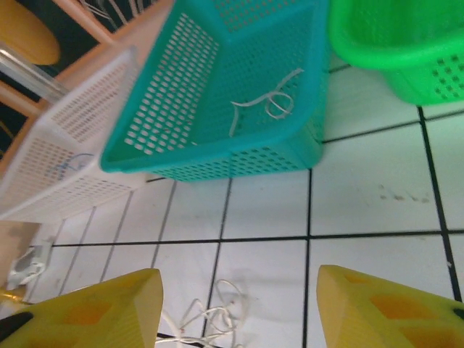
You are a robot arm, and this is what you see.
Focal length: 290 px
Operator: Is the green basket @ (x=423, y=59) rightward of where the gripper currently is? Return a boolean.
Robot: true
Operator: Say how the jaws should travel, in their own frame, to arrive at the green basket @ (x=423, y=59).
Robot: Right: 112mm / up: 59mm / forward: 115mm.
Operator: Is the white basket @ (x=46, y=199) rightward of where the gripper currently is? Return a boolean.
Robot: false
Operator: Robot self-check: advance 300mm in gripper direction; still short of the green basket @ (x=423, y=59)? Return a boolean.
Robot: false
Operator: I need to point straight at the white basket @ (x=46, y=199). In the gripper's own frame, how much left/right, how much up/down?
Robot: Left: 276mm / down: 142mm.
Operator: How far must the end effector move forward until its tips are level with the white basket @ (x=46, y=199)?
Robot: Approximately 290mm.
